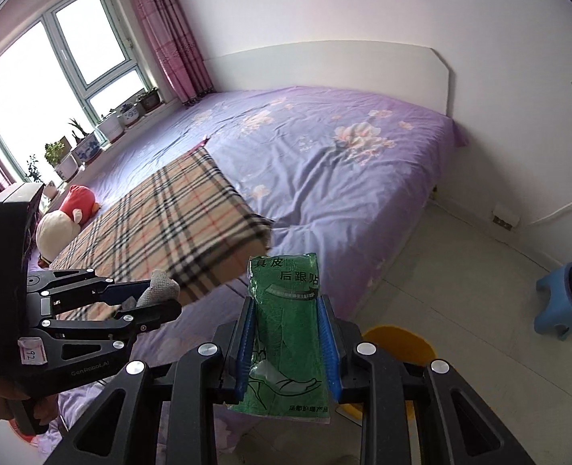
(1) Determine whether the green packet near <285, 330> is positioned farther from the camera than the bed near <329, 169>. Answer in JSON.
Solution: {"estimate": false}
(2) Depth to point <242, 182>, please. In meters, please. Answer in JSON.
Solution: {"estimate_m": 0.829}
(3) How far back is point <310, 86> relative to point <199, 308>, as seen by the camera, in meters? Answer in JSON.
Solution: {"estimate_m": 0.670}
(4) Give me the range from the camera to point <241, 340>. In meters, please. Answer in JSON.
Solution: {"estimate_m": 0.084}
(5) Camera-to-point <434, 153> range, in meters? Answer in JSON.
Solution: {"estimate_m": 0.676}
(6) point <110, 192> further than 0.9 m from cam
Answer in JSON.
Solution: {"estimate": true}
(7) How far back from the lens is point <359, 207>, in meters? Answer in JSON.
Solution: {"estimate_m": 0.581}
